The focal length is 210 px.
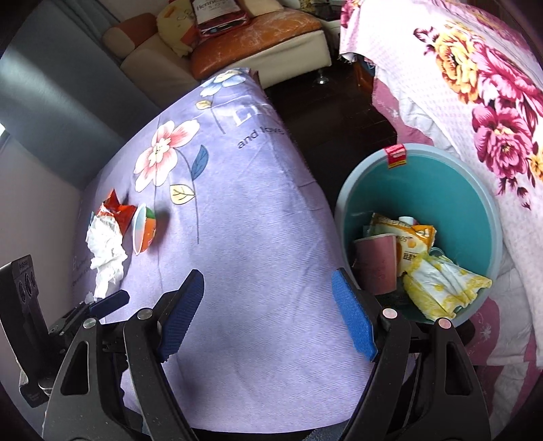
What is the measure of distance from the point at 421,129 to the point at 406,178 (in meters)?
0.23

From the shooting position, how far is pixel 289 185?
202mm

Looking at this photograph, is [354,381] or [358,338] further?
[354,381]

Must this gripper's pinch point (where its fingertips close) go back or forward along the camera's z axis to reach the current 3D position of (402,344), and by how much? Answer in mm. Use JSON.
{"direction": "back", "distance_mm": 77}

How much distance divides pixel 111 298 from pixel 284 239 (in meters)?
0.20

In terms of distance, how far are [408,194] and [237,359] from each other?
0.33 m

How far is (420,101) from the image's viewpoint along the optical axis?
0.29 metres

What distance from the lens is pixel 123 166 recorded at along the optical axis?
389mm

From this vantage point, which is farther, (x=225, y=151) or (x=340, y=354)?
(x=225, y=151)

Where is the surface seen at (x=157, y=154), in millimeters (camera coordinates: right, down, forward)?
(-203, -118, 332)

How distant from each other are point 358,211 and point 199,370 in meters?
0.29

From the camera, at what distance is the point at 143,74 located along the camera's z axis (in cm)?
61.5

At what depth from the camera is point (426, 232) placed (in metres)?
0.26

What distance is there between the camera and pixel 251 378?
14.7 cm

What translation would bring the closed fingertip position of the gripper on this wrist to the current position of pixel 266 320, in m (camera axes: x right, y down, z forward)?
(-0.003, 0.051, 0.035)

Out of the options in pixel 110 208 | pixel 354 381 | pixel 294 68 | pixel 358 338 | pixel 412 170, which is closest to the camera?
pixel 358 338

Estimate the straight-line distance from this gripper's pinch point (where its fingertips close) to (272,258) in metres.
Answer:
0.05

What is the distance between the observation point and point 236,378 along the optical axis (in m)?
0.15

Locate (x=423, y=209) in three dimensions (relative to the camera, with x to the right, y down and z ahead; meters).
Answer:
(0.271, -0.016, 0.291)

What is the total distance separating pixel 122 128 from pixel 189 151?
0.50 m

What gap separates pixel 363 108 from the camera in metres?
0.82

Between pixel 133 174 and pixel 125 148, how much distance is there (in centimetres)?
16.0

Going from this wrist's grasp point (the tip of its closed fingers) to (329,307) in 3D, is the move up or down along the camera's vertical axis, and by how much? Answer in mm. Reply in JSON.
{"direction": "down", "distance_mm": 33}

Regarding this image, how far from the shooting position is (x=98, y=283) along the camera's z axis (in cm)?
27.2

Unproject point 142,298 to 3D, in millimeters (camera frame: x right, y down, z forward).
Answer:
(-167, 106, 226)

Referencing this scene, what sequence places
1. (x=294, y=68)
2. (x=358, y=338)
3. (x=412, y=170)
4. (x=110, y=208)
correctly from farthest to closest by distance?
(x=294, y=68)
(x=110, y=208)
(x=412, y=170)
(x=358, y=338)

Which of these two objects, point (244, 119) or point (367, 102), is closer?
point (244, 119)
